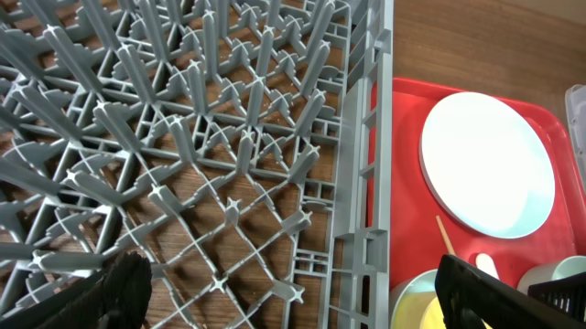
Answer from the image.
1. Give the distance from the end effector fingertips to the wooden chopstick. In metres, please.
0.293 m
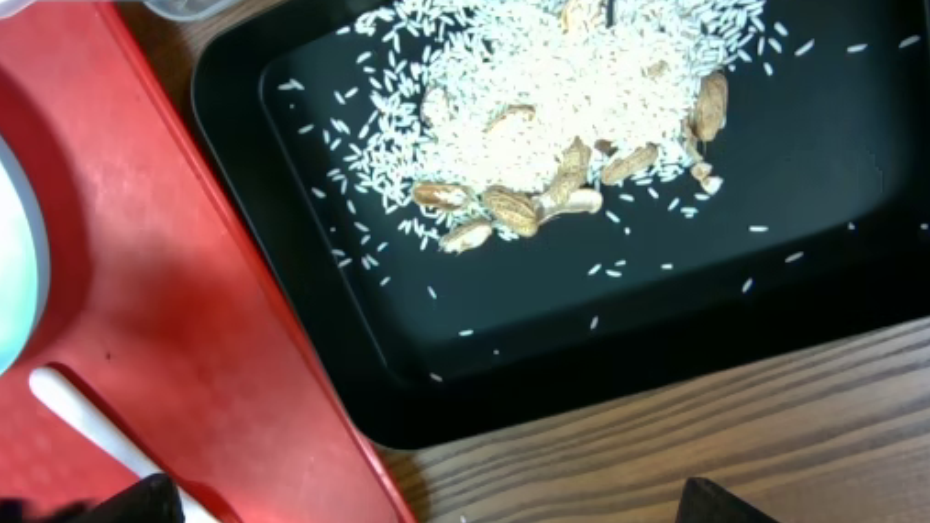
2. Give the distance from the end effector fingertips to the fork. In metres, please.
0.304 m
